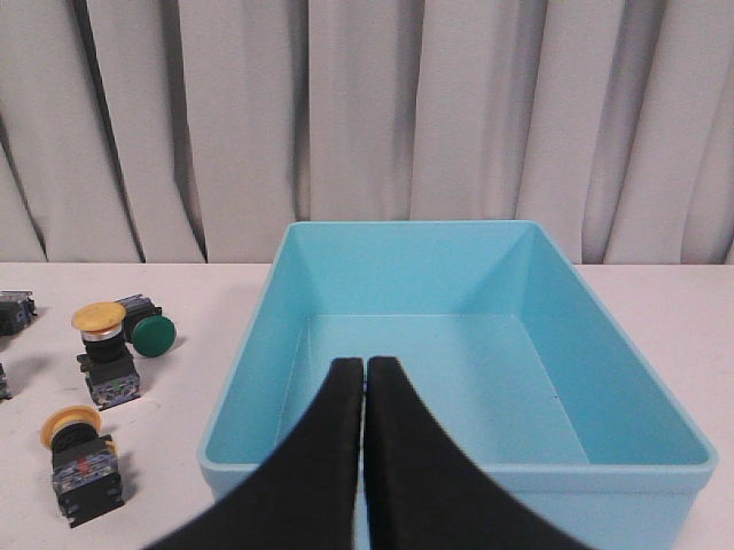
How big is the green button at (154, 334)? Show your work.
Physical size ≈ 3.7 cm
Edges: (154, 315), (154, 355)
Apparent size = 355 − 315 = 40 px
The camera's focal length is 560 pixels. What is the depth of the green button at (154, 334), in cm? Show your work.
Depth = focal length × physical size ÷ apparent size = 560 × 3.7 ÷ 40 = 51.8 cm
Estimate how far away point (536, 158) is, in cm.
61.3
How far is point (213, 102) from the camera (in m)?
0.58
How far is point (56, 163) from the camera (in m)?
0.63
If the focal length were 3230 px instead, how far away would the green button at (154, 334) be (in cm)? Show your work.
Depth = focal length × physical size ÷ apparent size = 3230 × 3.7 ÷ 40 = 298.8 cm
